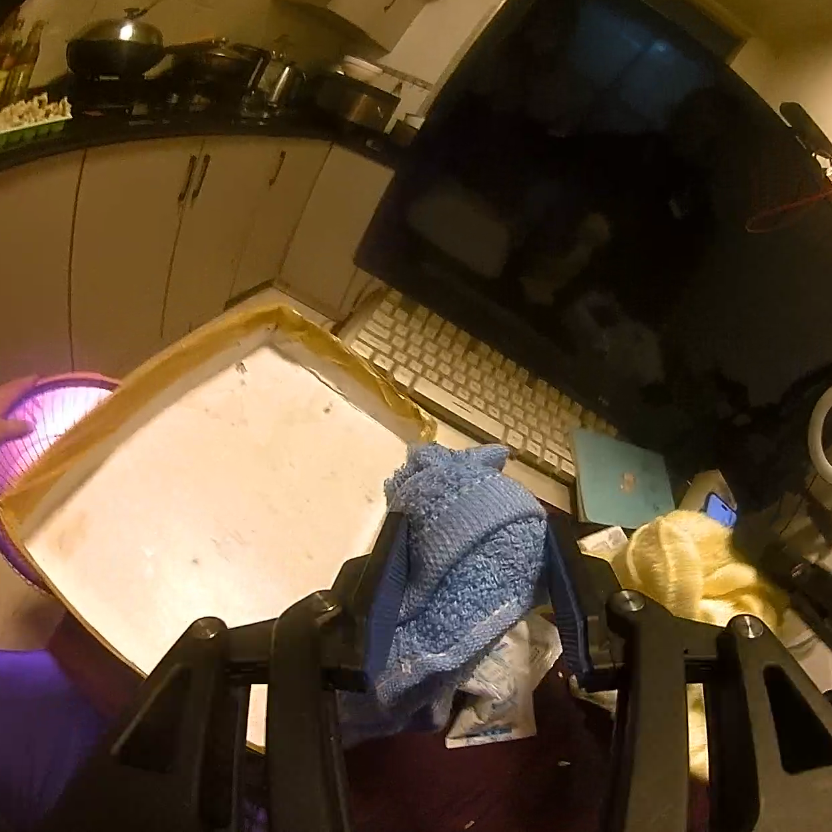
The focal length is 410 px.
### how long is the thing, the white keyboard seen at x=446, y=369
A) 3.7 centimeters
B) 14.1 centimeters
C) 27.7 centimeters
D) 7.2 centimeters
C) 27.7 centimeters

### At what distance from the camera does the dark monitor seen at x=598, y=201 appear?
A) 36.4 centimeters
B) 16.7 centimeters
A) 36.4 centimeters

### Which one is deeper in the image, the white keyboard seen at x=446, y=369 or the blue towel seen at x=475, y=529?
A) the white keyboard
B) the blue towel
A) the white keyboard

